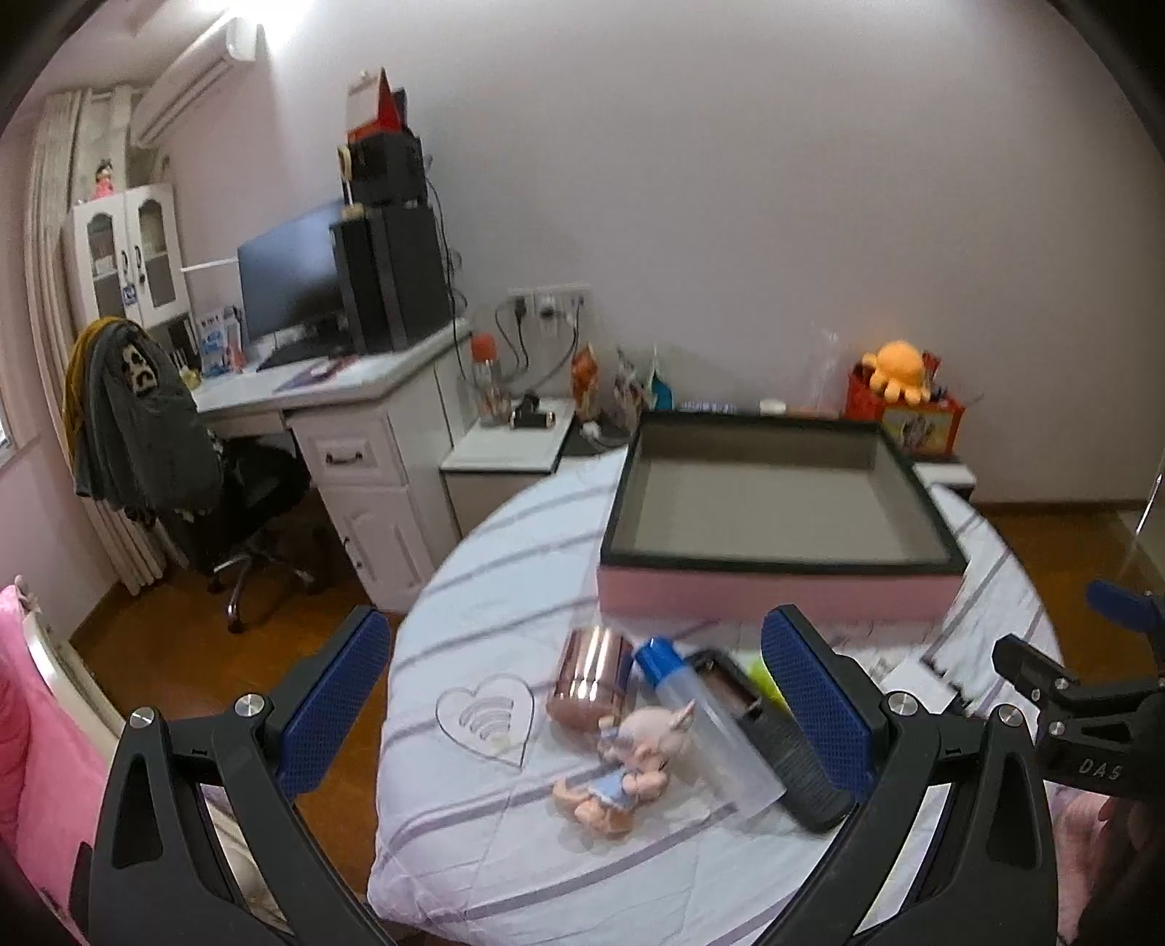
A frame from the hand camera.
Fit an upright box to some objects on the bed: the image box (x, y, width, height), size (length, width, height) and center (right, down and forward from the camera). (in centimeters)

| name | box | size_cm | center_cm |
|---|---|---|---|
| pig figurine | [553, 703, 142, 133] | [7.5, 4.1, 4.6] | [2.7, 15.1, 18.9] |

